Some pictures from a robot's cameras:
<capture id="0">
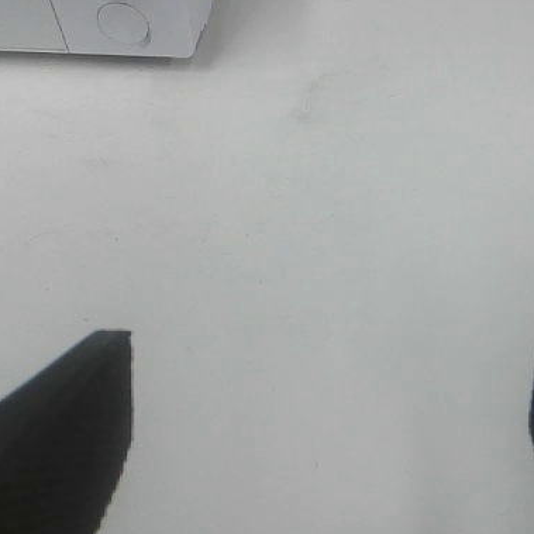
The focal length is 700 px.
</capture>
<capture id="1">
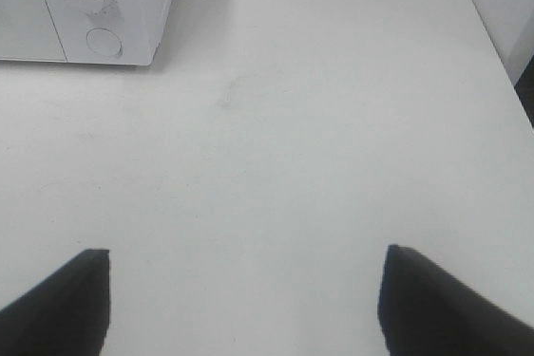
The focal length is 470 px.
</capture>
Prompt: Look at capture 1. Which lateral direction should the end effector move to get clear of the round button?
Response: right

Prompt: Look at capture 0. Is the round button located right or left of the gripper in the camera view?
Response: left

